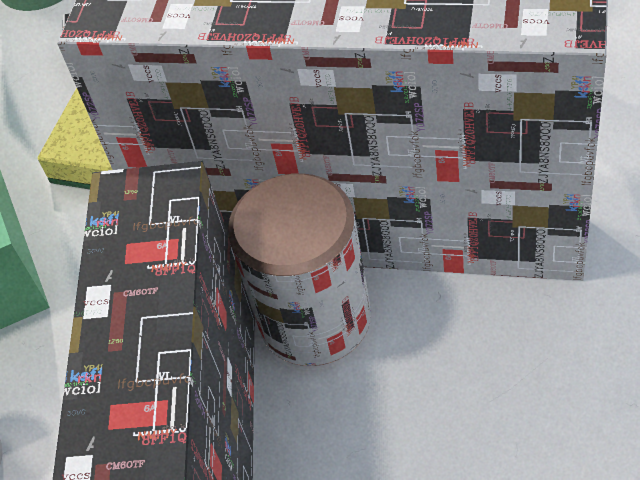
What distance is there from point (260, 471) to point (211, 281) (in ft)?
0.45

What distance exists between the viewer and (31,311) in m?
0.76

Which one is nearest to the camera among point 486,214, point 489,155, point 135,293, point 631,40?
point 135,293

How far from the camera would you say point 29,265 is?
75.1cm

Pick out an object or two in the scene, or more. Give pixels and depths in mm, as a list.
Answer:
- can (302,267): 619 mm

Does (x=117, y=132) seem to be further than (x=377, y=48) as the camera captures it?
Yes

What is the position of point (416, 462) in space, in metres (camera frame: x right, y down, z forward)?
(0.057, 0.132, 0.657)

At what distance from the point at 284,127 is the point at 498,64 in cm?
13.5

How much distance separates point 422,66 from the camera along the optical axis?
583 millimetres

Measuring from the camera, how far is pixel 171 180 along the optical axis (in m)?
0.60

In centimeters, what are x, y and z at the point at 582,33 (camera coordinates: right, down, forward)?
(13.4, -10.5, 56.5)

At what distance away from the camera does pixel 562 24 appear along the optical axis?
0.57 metres

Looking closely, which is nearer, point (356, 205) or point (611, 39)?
point (356, 205)

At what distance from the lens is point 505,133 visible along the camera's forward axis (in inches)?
24.17

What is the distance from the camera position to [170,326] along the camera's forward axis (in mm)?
543

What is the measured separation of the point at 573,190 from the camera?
2.113 ft

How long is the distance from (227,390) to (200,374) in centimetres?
6.9

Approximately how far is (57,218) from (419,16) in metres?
0.34
